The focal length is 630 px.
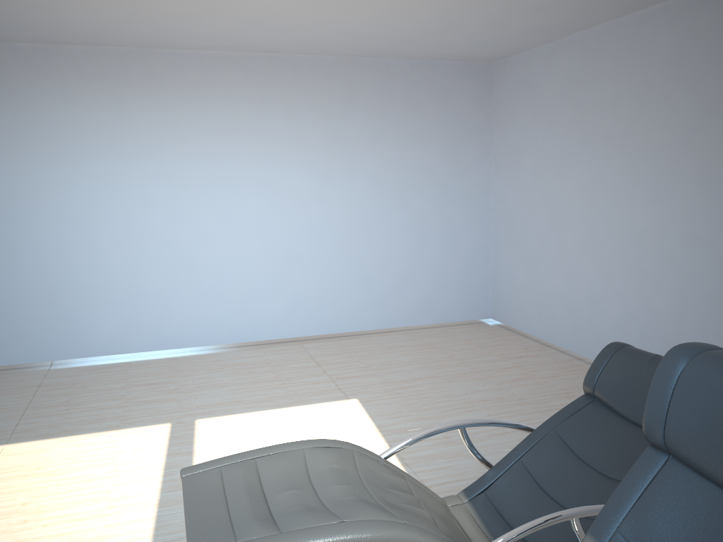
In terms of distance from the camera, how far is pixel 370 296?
6.85 meters

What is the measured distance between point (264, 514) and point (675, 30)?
4.40 metres

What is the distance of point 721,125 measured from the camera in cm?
419

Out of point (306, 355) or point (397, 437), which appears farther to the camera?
point (306, 355)

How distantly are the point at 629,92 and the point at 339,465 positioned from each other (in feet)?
13.5

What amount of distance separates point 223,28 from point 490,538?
173 inches

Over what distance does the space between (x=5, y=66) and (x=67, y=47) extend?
55 cm

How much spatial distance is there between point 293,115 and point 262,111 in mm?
314

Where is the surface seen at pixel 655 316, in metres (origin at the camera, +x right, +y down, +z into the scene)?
(2.29, 0.35, 4.87)

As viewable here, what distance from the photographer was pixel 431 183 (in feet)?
22.6

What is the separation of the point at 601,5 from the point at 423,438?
12.1ft

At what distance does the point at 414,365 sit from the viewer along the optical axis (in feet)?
18.8

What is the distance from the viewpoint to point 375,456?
247 centimetres

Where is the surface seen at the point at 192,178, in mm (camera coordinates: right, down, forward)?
(-1650, -899, 6109)

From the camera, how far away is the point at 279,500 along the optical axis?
2.02 metres

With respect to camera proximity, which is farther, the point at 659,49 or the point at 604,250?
the point at 604,250

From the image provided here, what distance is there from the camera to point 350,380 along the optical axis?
17.5 ft

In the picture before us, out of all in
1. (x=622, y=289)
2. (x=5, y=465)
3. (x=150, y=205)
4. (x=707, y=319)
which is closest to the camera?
(x=5, y=465)

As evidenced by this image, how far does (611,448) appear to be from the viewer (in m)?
2.46

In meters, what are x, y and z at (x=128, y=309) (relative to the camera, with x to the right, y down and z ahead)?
(-2.26, 0.37, 6.09)

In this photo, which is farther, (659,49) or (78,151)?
(78,151)

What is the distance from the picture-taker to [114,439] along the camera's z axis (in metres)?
4.20

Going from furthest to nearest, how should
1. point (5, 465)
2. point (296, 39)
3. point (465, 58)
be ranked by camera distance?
point (465, 58) > point (296, 39) > point (5, 465)
